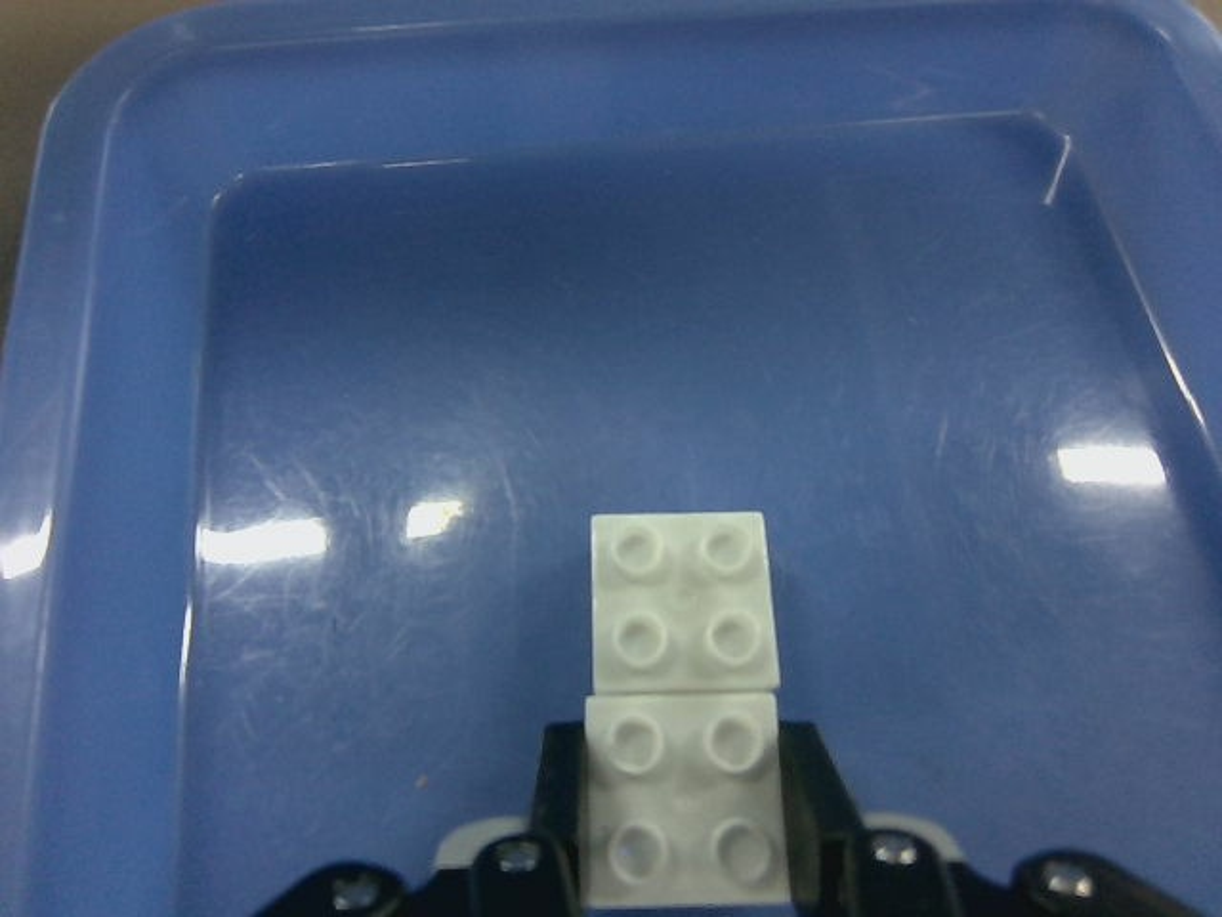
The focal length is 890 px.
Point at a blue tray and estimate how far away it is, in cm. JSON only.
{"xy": [115, 575], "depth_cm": 15.8}
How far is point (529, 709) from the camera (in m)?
0.167
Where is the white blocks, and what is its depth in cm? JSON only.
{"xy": [682, 619], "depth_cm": 15.3}
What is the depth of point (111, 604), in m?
0.156
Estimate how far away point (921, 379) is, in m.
0.200
